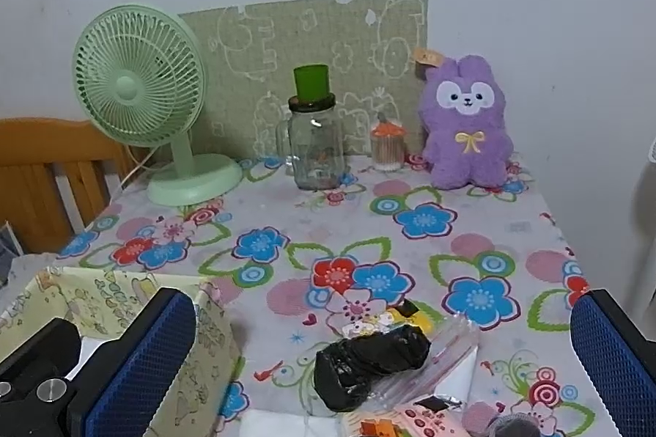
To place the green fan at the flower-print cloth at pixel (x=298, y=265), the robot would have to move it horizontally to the right in the image.
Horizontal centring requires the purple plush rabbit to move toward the left.
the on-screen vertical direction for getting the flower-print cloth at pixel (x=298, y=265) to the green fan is up
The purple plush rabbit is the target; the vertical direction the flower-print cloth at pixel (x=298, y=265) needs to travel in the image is up.
